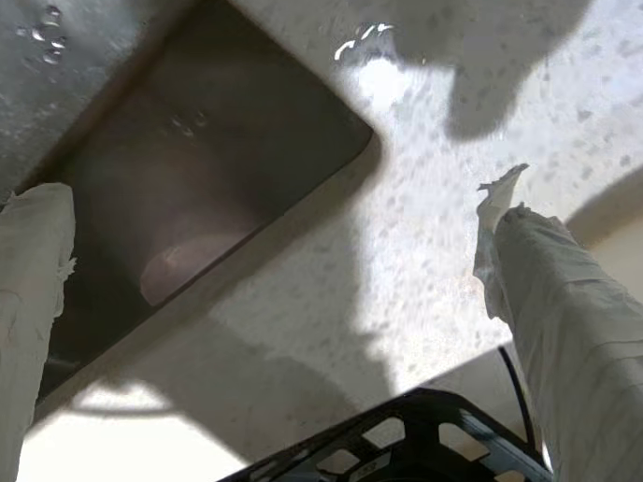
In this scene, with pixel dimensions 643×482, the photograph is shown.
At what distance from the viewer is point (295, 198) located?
0.634ft

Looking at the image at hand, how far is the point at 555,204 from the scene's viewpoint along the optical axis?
0.191m

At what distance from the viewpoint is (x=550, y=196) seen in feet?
0.619

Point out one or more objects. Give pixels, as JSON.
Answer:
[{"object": "speckled counter", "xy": [467, 104]}]

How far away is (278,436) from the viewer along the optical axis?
0.918ft

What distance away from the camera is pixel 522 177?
0.183 meters
